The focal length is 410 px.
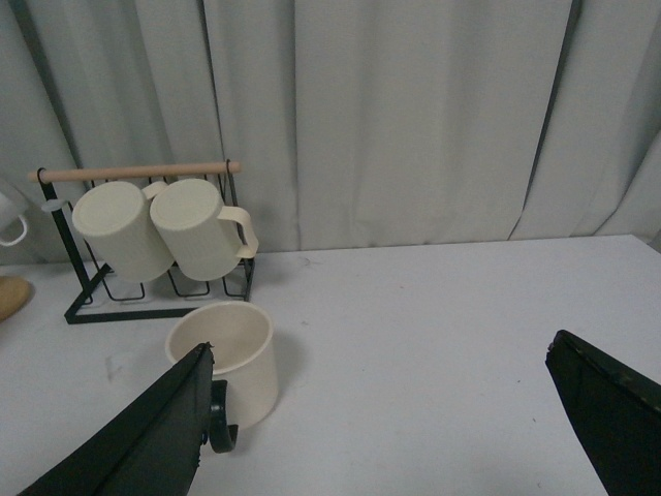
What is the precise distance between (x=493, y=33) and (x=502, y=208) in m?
0.246

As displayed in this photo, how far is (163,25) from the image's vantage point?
17.50 inches

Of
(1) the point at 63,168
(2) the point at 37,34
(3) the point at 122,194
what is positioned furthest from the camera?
(1) the point at 63,168

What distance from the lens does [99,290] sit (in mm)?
558

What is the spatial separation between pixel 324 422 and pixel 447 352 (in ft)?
0.534

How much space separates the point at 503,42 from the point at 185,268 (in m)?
0.453

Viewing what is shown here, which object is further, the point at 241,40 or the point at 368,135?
the point at 368,135

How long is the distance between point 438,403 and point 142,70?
0.492 m

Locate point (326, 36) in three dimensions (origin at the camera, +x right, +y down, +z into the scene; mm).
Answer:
(-5, -246, 465)

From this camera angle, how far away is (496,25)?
468 mm

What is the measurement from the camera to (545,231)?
2.157 ft

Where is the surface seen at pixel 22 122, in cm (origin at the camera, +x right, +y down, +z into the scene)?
(-37.7, -16.0, 49.8)

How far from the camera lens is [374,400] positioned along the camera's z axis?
40.6 cm

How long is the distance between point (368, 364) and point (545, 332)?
0.722 ft

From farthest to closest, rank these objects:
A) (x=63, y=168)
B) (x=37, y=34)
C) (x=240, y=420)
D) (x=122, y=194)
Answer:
(x=63, y=168) → (x=37, y=34) → (x=122, y=194) → (x=240, y=420)

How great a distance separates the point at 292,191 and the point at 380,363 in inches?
10.50

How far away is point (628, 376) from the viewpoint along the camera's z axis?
0.256 feet

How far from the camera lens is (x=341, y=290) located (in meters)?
0.562

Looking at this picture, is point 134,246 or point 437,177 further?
point 437,177

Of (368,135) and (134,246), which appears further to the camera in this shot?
(368,135)

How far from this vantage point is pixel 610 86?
503 millimetres

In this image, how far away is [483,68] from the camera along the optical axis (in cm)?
49.6

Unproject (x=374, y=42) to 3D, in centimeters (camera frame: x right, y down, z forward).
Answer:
(5.0, -24.4, 47.5)
